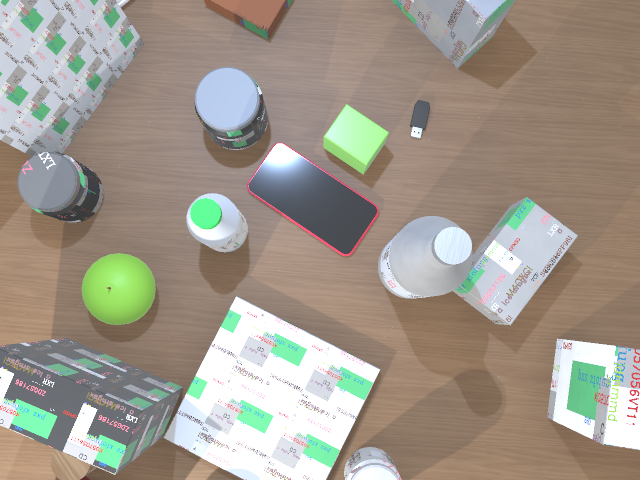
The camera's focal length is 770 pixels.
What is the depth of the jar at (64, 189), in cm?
89.5
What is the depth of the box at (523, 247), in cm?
84.1
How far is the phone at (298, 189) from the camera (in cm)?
91.8
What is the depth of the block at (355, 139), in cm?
88.6
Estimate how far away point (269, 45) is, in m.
0.935
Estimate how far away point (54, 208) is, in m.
0.820
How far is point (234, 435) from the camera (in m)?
0.872
